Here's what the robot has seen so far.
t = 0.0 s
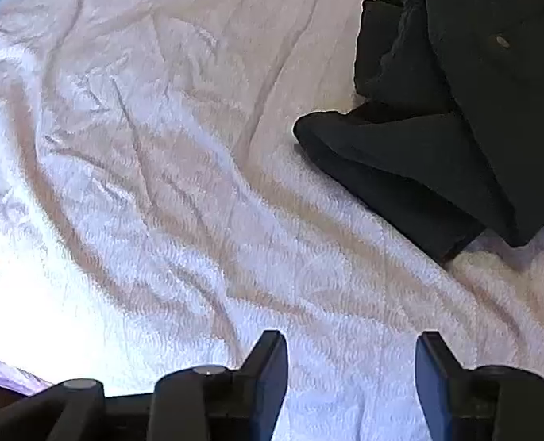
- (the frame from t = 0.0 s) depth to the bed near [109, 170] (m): 0.517
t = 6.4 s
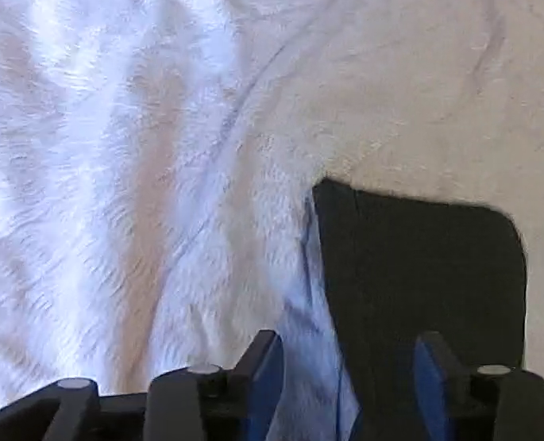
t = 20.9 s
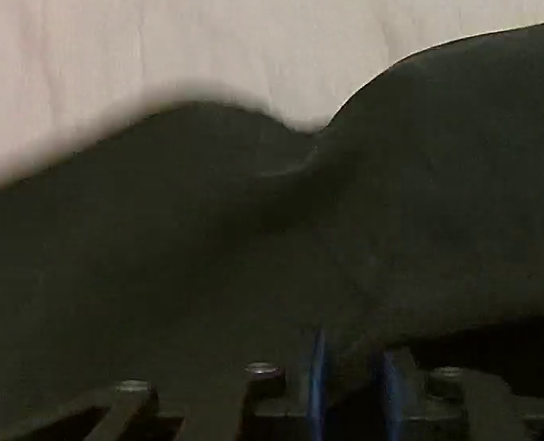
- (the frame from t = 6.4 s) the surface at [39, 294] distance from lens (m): 0.231
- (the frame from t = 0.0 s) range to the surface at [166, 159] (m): 0.516
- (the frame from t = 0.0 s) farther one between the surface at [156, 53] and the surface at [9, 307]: surface at [156, 53]
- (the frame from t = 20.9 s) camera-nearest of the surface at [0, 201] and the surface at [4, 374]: surface at [4, 374]
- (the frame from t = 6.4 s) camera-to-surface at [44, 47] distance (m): 0.287
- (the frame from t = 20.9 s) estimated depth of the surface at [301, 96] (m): 0.287
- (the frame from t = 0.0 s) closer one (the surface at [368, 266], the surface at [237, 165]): surface at [368, 266]
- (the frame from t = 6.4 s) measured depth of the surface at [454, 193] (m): 0.338
